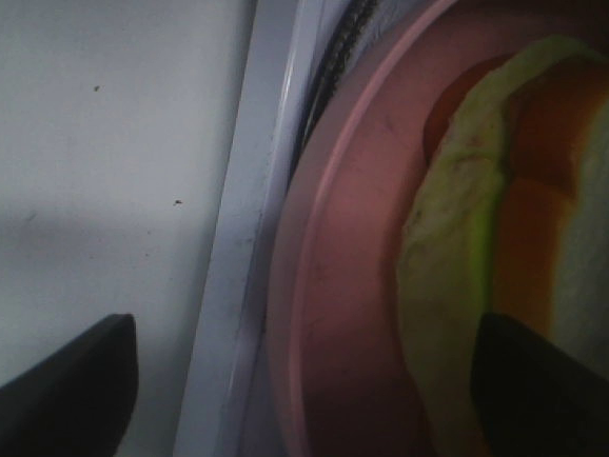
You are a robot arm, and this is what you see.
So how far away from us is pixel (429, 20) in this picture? 12.7 centimeters
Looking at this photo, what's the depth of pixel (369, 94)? 12.3 centimeters
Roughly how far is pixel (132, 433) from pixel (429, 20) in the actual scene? 17.2 centimeters
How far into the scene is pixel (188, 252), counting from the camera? 19.7 centimeters
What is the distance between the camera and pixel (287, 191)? 15.9 centimeters
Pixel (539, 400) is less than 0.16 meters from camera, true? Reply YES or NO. YES
